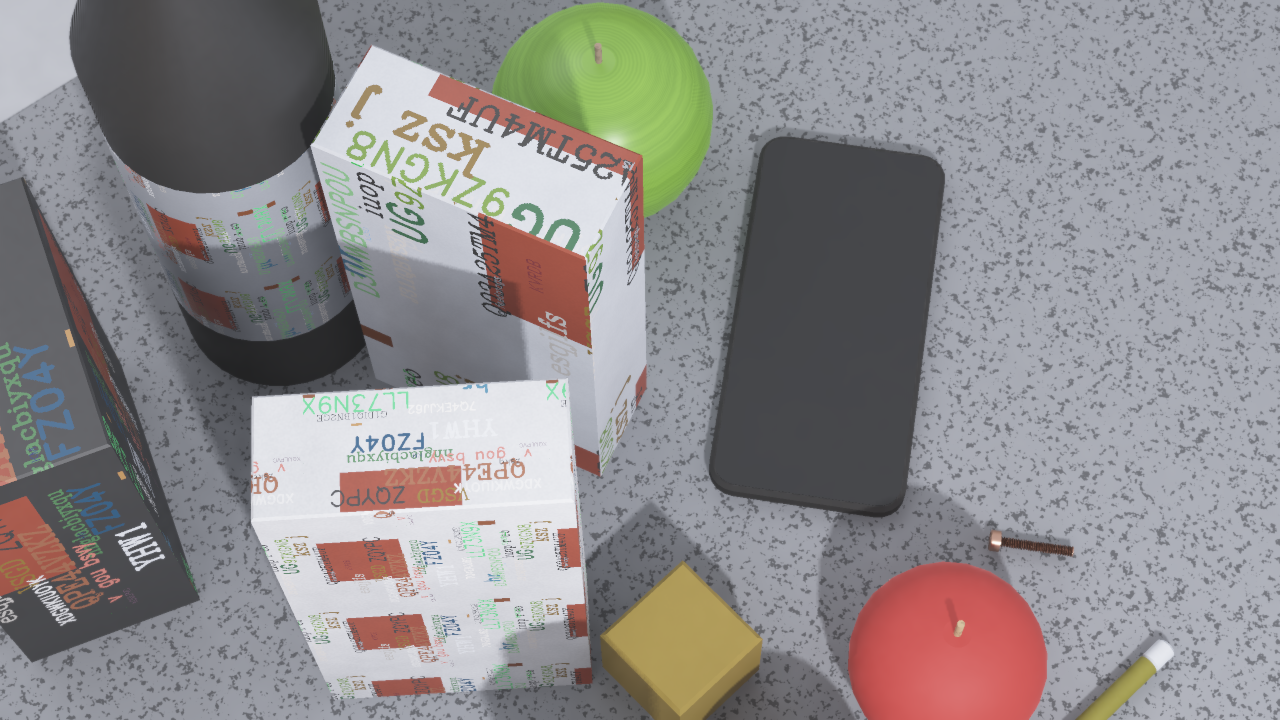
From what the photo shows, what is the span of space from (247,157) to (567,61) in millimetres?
158

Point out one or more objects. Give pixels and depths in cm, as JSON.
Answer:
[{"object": "bolt", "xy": [1026, 545], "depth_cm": 82.7}, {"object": "phone", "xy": [829, 328], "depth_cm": 86.0}]

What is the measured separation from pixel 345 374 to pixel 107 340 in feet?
0.285

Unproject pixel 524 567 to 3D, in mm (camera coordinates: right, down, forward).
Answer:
(-35, 62, 697)

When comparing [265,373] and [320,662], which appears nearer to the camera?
[320,662]

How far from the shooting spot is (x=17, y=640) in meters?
0.796

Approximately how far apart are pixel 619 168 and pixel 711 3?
0.815ft

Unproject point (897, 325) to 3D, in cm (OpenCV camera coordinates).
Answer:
(9.5, -1.3, 86.0)

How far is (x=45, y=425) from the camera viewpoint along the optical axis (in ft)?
2.285

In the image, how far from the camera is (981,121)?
2.968ft

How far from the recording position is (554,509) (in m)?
0.654

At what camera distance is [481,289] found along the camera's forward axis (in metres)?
0.741

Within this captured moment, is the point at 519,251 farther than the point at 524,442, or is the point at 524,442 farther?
the point at 519,251

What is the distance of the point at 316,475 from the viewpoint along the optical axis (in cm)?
65.3

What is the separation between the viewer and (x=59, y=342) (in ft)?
2.321

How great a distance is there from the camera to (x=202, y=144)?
697 mm

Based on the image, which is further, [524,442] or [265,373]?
[265,373]
